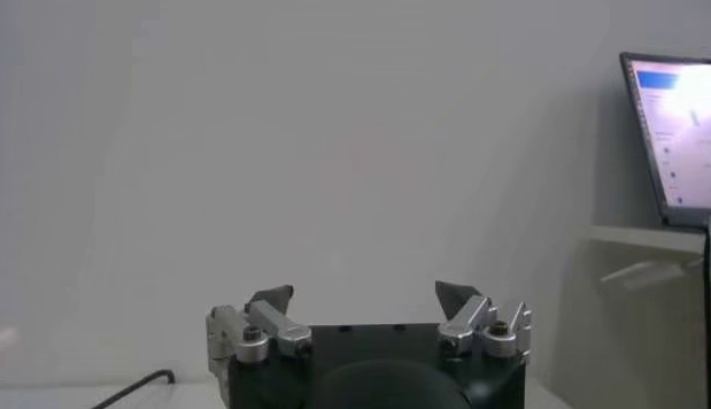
pixel x=633, y=131 z distance from camera - 59 cm
3D distance between pixel x=655, y=44 and pixel x=107, y=367 - 93 cm
foreground pick, pixel x=107, y=367 vs pixel x=655, y=44 - Pixel x=107, y=367
pixel x=518, y=95 camera range - 56 cm
range to pixel x=180, y=45 - 48 cm
